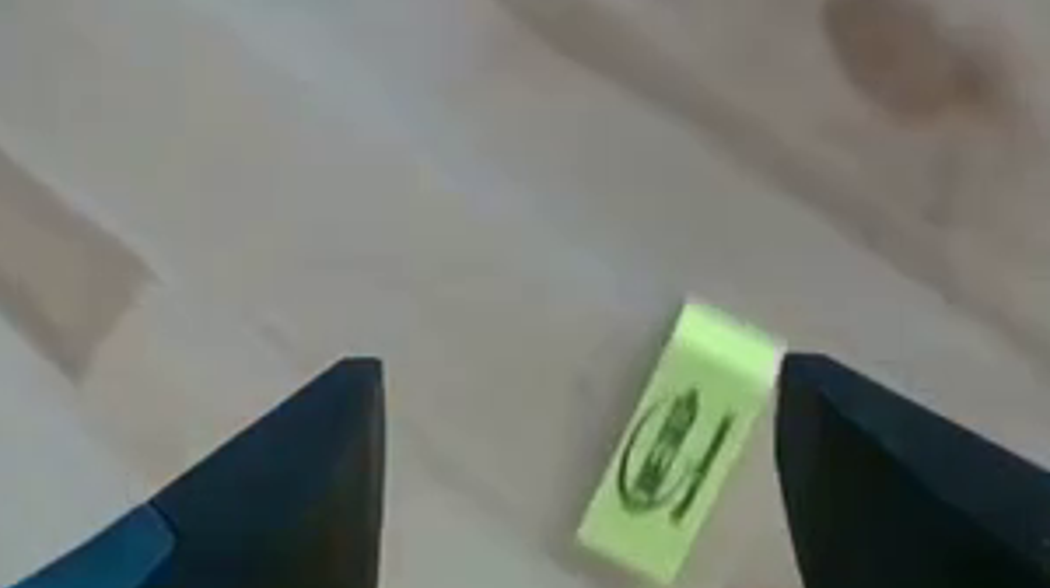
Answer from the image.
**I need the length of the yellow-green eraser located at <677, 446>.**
Approximately 2.0 inches.

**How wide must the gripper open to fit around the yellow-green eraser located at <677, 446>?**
Approximately 0.8 inches.

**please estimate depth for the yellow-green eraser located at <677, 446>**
Approximately 8.2 inches.

